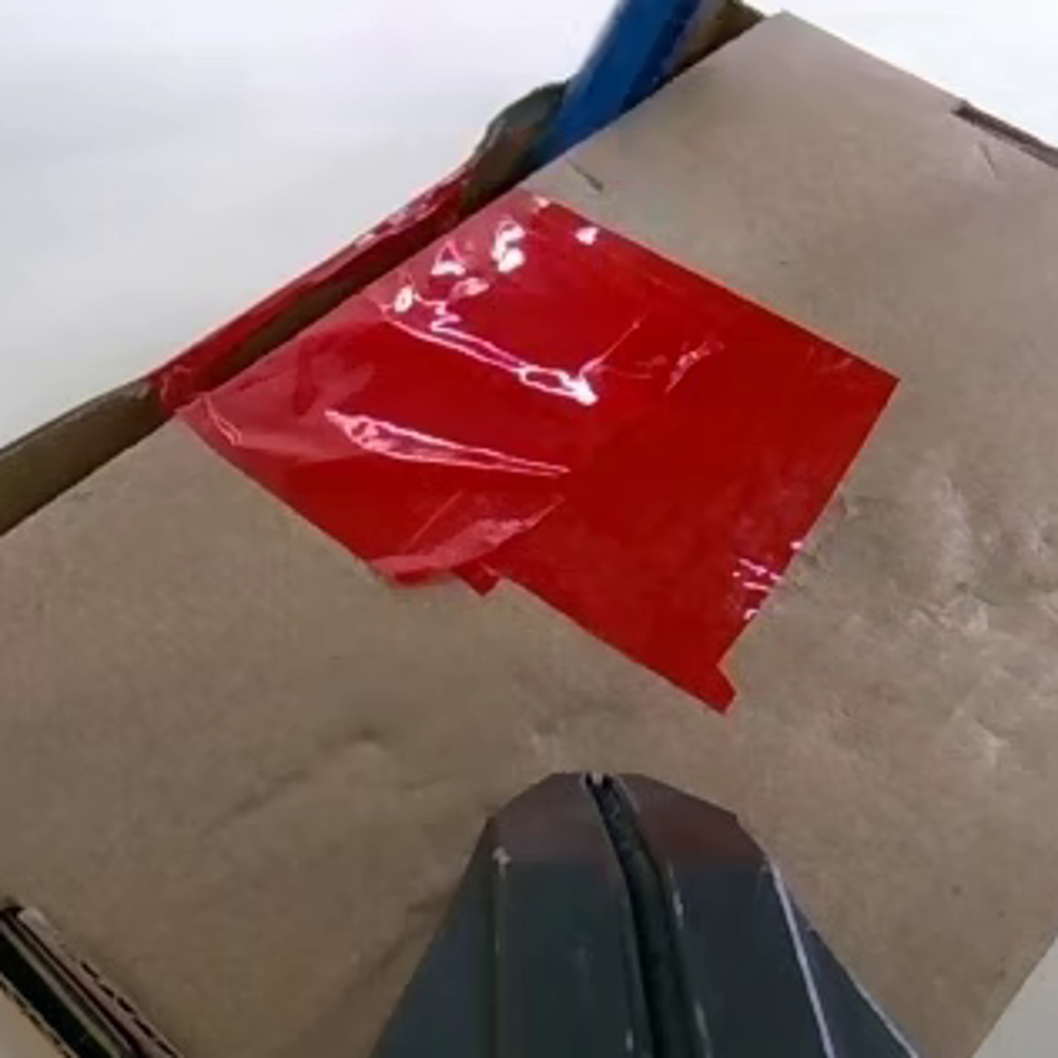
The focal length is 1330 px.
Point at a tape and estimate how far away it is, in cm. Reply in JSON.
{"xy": [544, 423], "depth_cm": 12.8}
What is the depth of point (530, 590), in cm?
11.7
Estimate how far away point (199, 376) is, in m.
0.126
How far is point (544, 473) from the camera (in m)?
0.124
